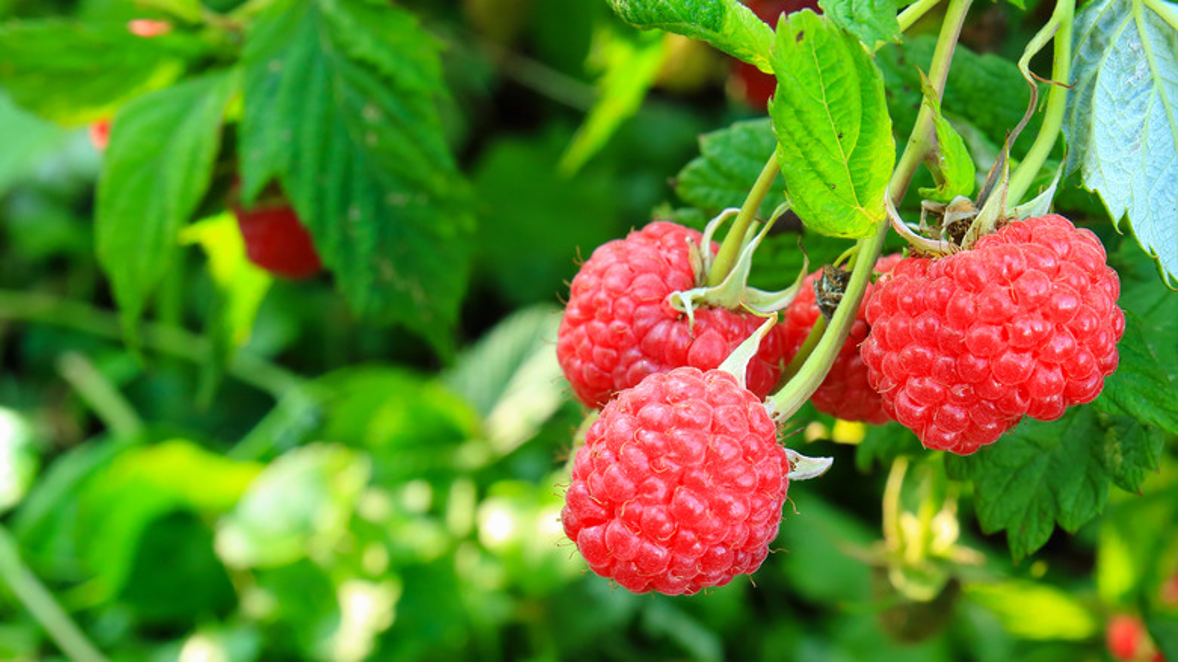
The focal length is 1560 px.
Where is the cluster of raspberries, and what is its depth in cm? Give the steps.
Location: (893, 365)
Edge pixels: (576, 455), (1119, 287)
Span in pixels = sqrt((1119 - 576)^2 + (455 - 287)^2) = 568 px
Actual span ≈ 4.8 cm
Depth = focal length * actual span / span in pixels = 1560 * 4.8 / 568 = 13.2 cm
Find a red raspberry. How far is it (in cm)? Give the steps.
Location: (994, 333)
Edge pixels: (873, 387), (1115, 275)
Span in pixels = sqrt((1115 - 873)^2 + (387 - 275)^2) = 267 px
Actual span ≈ 2.2 cm
Depth = focal length * actual span / span in pixels = 1560 * 2.2 / 267 = 12.9 cm
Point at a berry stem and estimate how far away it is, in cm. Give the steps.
Location: (743, 222)
Edge pixels: (710, 286), (777, 153)
Span in pixels = sqrt((777 - 710)^2 + (286 - 153)^2) = 149 px
Actual span ≈ 1.3 cm
Depth = focal length * actual span / span in pixels = 1560 * 1.3 / 149 = 13.6 cm
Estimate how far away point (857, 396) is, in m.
0.145
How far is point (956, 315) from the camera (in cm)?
12.9
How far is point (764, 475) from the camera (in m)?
0.129
